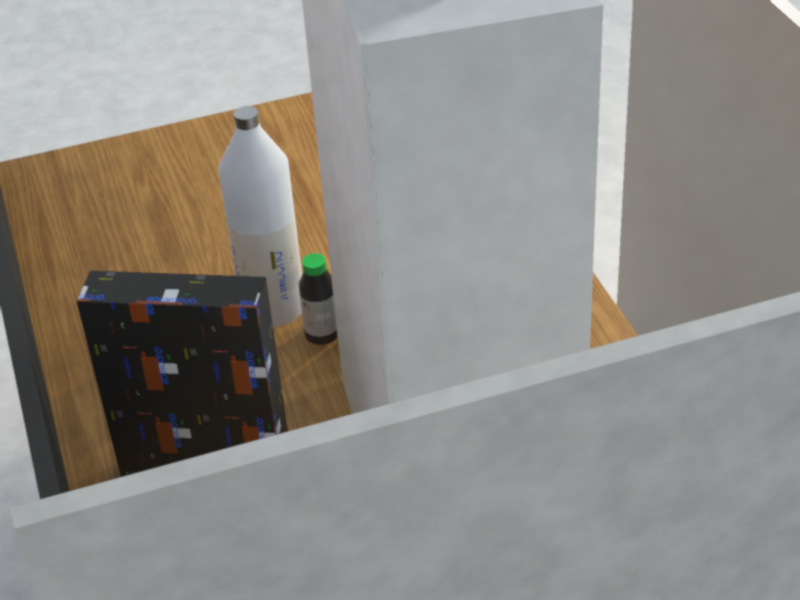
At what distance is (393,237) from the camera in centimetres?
134.4

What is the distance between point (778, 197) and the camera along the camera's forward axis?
222.9 cm

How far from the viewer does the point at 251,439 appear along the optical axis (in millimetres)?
1708

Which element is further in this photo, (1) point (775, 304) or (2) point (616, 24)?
(2) point (616, 24)

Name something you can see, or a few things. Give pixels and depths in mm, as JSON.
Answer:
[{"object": "box", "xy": [181, 363], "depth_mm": 1642}]

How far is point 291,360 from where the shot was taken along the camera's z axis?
6.402ft

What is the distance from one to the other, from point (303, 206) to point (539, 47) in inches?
39.02

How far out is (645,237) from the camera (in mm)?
2765

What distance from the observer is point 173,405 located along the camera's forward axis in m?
1.69

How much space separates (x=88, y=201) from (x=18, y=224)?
0.11 m

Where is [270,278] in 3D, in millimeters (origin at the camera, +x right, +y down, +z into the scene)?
(-168, -28, 1951)

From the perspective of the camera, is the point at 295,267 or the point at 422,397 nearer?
the point at 422,397

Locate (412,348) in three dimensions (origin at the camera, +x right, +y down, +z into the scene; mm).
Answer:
(12, 46, 1434)

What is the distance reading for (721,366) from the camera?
3.751 ft

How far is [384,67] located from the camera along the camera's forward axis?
1.23 metres

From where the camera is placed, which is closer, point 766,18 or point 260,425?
point 260,425

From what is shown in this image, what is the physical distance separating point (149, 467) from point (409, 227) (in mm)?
579

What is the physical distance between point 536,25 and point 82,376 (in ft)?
3.09
